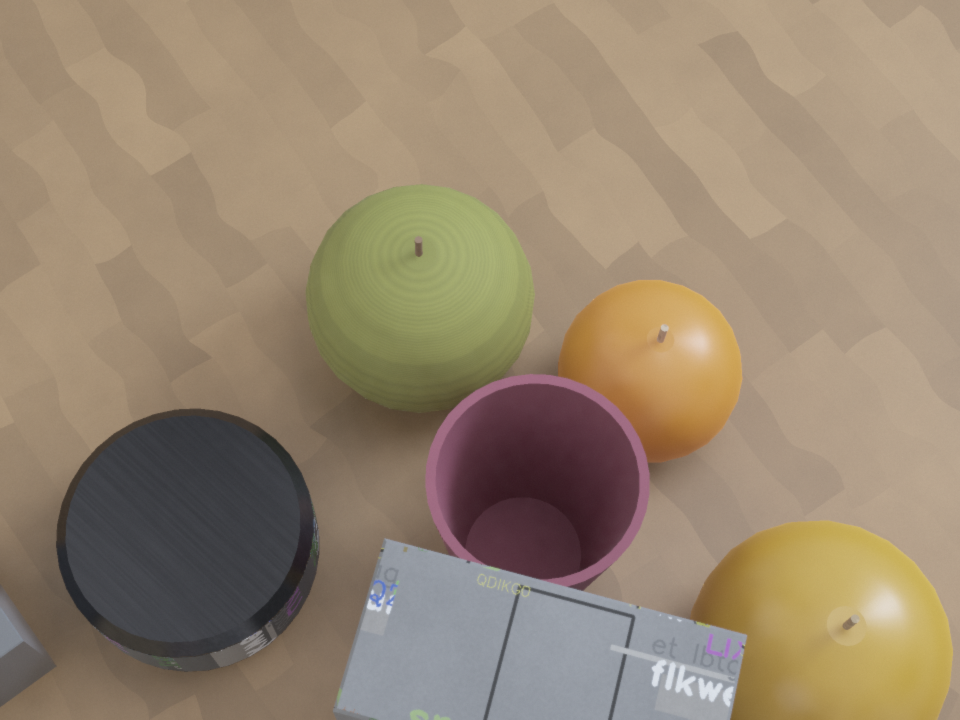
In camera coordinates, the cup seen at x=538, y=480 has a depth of 21 inches.
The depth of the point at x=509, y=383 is 18 inches.
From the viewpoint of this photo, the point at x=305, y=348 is 22 inches away.
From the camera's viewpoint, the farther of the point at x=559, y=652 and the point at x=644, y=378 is the point at x=644, y=378.
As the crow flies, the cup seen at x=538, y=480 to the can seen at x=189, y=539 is 5 inches.
